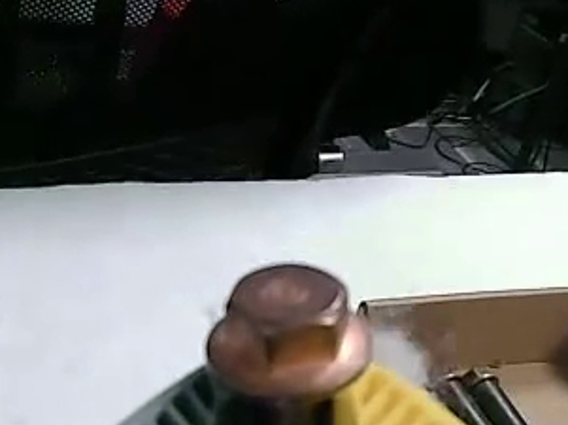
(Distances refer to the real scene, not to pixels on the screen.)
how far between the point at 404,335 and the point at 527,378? roughly 85 millimetres
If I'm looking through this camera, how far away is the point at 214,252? roughly 467 millimetres
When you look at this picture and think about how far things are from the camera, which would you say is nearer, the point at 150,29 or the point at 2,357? the point at 2,357
